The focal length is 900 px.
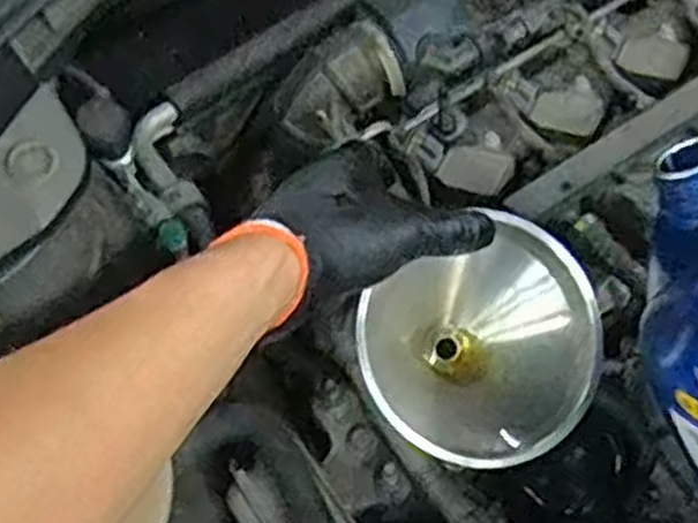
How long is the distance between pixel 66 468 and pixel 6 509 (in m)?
0.026

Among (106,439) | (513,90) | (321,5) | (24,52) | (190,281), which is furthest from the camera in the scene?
(321,5)

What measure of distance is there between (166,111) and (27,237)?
1.060 ft

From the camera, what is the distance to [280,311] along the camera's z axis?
0.435 m

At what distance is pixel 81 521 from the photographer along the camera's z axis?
1.109ft

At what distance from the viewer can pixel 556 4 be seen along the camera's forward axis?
0.731 m

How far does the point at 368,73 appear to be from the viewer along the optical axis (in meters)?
0.769

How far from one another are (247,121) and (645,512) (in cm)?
60.0

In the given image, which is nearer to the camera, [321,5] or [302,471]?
[302,471]

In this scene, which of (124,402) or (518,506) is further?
(518,506)

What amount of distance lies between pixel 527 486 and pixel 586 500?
4.1 centimetres

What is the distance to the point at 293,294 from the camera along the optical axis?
435mm

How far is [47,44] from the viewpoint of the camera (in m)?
0.543

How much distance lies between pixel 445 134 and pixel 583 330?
222 millimetres

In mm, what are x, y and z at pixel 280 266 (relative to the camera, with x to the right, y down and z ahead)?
(-32, 2, 427)

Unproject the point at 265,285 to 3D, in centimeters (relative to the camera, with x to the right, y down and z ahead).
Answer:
(-3.9, 1.1, 42.2)

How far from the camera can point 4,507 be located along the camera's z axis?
1.006 ft

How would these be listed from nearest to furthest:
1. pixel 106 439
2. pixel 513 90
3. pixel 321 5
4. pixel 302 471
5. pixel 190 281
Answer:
pixel 106 439 < pixel 190 281 < pixel 302 471 < pixel 513 90 < pixel 321 5

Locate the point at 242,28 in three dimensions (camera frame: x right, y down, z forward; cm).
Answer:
(-10.1, -22.2, 86.0)

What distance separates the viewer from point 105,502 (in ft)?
1.147

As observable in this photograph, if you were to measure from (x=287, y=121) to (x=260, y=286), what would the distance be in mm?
378

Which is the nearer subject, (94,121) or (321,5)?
(94,121)

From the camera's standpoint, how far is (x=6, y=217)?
1.639ft
